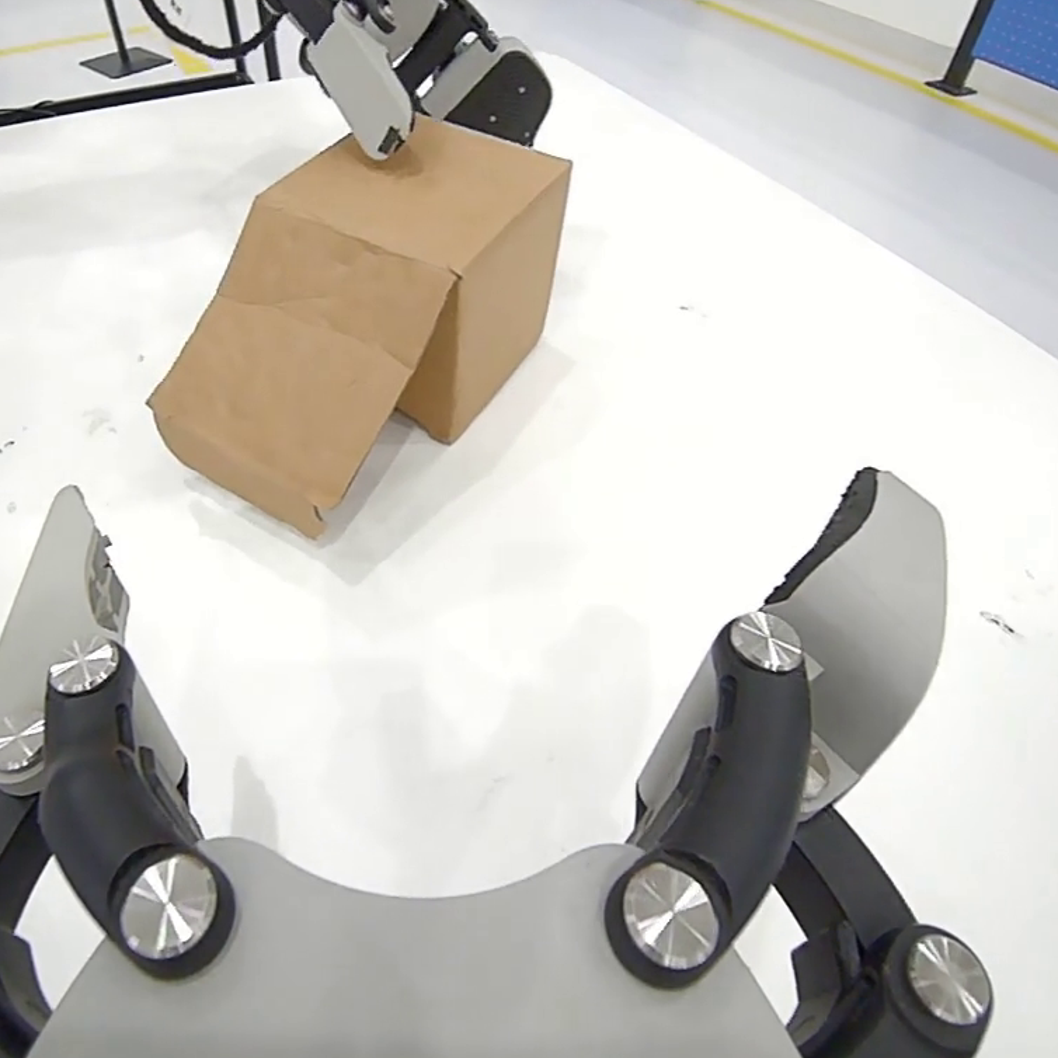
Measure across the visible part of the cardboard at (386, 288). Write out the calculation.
Actual size ≈ 15.5 cm
Edges: (267, 512), (470, 131)
Apparent size = sqrt((470 - 267)^2 + (512 - 131)^2) = 432 px
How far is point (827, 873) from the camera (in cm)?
7.8
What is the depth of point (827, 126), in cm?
212.6
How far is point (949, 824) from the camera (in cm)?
16.6
